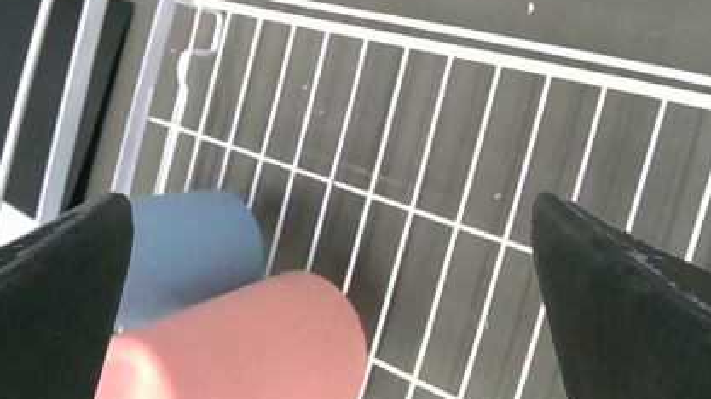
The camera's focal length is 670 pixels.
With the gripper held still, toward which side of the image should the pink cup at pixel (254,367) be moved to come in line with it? right
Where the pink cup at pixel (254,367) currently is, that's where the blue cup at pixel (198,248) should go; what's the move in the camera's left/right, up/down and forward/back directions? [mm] 39 mm to the right, 41 mm down and 64 mm back
